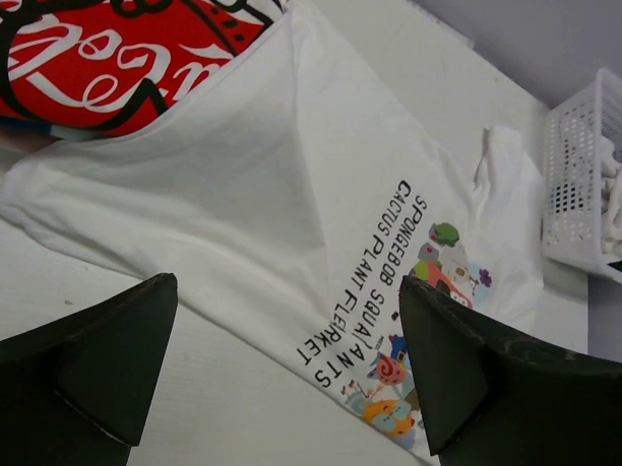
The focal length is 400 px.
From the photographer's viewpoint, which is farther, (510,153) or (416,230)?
(510,153)

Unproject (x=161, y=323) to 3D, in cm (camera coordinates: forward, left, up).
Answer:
(13.2, 5.0, -3.0)

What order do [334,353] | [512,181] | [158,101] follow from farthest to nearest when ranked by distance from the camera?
1. [512,181]
2. [334,353]
3. [158,101]

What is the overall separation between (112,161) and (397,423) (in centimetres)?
40.3

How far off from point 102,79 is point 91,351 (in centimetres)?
22.2

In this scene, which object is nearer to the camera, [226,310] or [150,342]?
[150,342]

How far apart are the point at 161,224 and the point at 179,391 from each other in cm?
15.0

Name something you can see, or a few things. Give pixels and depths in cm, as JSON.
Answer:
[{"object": "red shirt", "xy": [96, 53], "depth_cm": 25.5}, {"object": "basket", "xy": [577, 186], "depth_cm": 65.4}, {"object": "white shirt", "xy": [258, 195], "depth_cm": 38.6}]

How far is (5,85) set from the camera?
230mm

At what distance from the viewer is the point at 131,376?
109 millimetres

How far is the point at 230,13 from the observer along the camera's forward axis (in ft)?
1.040

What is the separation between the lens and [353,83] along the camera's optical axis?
0.503 meters

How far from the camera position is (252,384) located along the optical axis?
1.269 ft

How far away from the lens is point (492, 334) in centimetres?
8.9

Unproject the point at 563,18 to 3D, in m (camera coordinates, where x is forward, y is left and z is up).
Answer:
(0.597, -0.372, 0.316)

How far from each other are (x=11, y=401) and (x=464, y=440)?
0.296ft

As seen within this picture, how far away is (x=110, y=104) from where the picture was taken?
252mm

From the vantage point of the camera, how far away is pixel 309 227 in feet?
1.443
